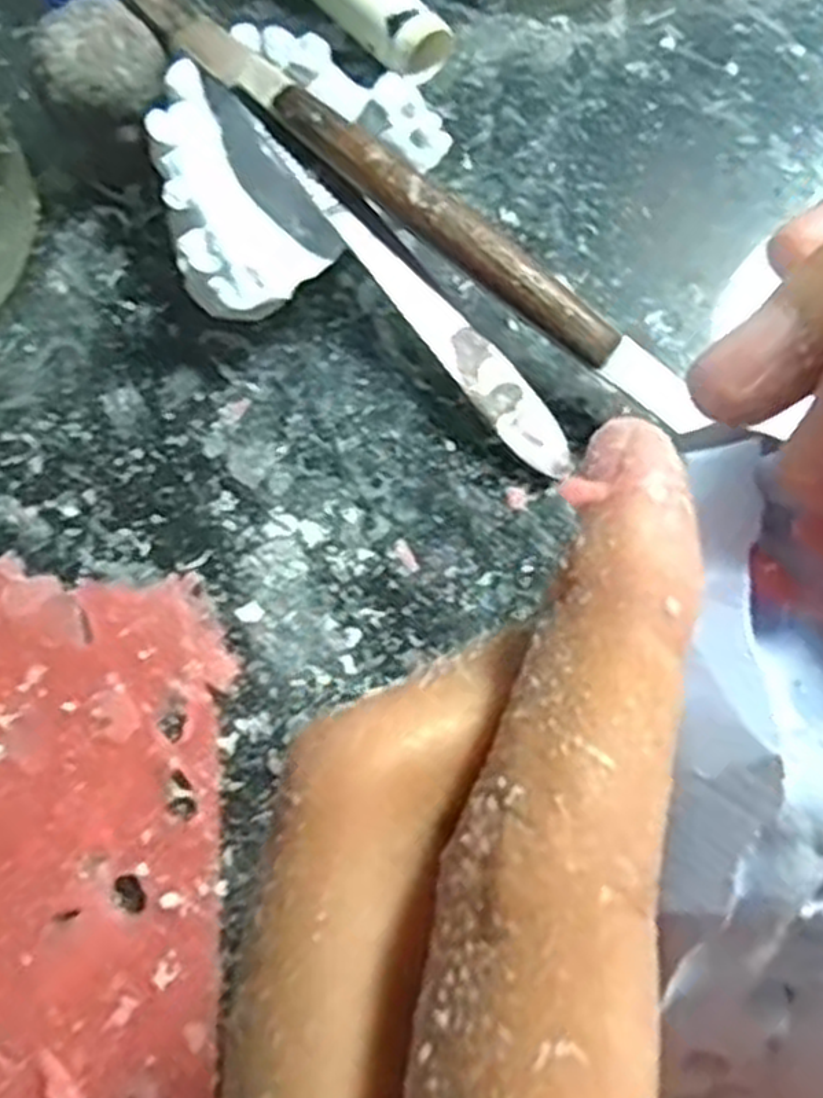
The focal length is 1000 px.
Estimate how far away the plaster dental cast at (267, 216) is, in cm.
21.2
